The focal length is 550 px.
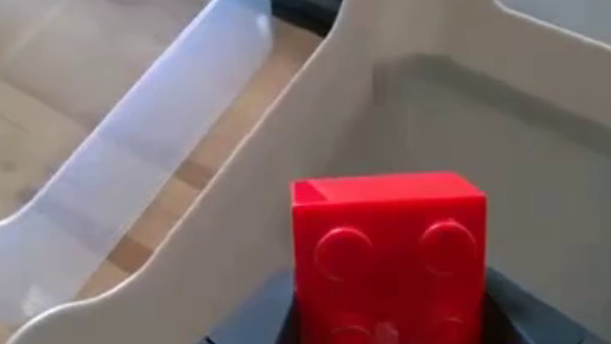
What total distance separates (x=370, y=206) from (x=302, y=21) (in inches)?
7.74

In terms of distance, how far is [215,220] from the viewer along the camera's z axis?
0.576 feet

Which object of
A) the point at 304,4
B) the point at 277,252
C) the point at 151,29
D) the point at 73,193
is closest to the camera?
the point at 73,193

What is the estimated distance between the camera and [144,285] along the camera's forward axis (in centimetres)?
15.7

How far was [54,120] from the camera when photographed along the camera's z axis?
26.5cm

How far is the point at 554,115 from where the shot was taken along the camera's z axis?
21.4cm

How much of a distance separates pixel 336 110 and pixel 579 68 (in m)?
0.09

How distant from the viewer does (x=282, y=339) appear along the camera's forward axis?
0.08 metres

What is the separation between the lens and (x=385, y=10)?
0.21 m

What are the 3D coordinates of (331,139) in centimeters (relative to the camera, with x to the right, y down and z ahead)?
(1.1, -1.3, 22.7)

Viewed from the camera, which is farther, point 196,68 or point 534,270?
point 196,68

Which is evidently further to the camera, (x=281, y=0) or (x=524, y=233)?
(x=281, y=0)

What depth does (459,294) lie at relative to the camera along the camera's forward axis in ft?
0.29

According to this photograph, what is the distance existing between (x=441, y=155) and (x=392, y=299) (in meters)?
0.14

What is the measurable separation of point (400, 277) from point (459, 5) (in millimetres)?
147

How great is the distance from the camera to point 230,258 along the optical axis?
0.20 m

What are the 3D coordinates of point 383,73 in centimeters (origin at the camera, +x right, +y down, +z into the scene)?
(3.4, -4.2, 23.3)

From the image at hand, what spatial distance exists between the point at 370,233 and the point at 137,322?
0.10 metres

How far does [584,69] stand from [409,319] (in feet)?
0.48

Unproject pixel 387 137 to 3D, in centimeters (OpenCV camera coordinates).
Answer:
(3.5, -1.4, 22.9)

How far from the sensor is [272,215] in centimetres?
21.2

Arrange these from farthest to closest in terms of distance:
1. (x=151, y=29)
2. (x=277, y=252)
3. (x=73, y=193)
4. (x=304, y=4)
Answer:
(x=151, y=29)
(x=304, y=4)
(x=277, y=252)
(x=73, y=193)

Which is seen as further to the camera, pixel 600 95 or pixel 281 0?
pixel 281 0
